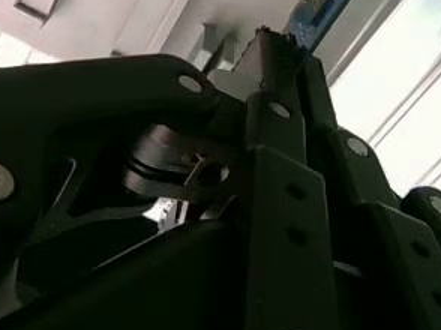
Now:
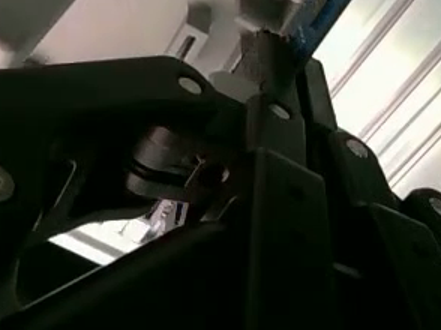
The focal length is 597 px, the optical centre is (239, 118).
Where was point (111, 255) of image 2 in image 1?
hidden
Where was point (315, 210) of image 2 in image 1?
on the gripper
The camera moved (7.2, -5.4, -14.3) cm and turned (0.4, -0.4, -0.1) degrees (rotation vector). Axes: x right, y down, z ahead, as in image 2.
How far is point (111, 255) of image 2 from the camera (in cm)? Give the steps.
Same point in image 1: hidden, so can't triangulate
Estimated depth: about 46.6 cm
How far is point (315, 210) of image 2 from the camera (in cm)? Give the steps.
Same point in image 1: it moves with the camera, so can't triangulate
Estimated depth: about 9.4 cm
